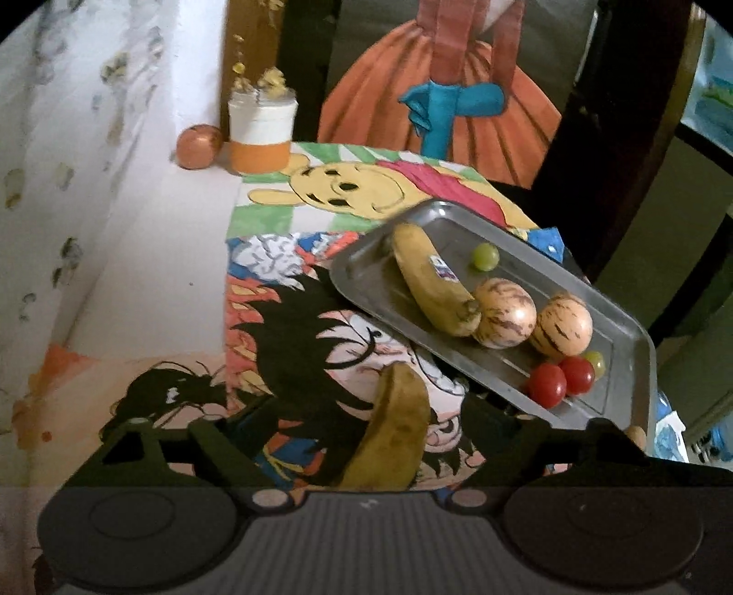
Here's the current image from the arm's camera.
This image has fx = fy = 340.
[request] the depth at the loose banana at <389, 430>?
(A) 82 mm
(B) 148 mm
[reply] (B)
[request] Measure the spot at pixel <619, 423> to the loose banana at <389, 430>, straight line.
(A) 200 mm
(B) 111 mm
[reply] (A)
[request] Kindly provide the distance between the spot at pixel <519, 100> and the spot at pixel <386, 164>.
(A) 946 mm
(B) 472 mm
[reply] (B)
[request] Order the spot at pixel <278, 365> and the spot at pixel <287, 258> by distance to the camera: which is closest?
(A) the spot at pixel <278, 365>
(B) the spot at pixel <287, 258>
[reply] (A)
[request] Give me the depth of the spot at pixel <619, 423>.
(A) 668 mm
(B) 370 mm
(C) 205 mm
[reply] (C)
[request] The spot at pixel <287, 258> to the spot at pixel <527, 404>, how far?
(A) 209 mm
(B) 408 mm
[reply] (A)
[request] Distance between the spot at pixel <278, 365> and the spot at pixel <160, 78> please
(A) 167 mm
(B) 372 mm
(C) 553 mm
(D) 249 mm
[reply] (B)
[request] The spot at pixel <160, 78> vs the spot at pixel <527, 404>: is the first one farther from the camera?
(A) No
(B) Yes
[reply] (B)
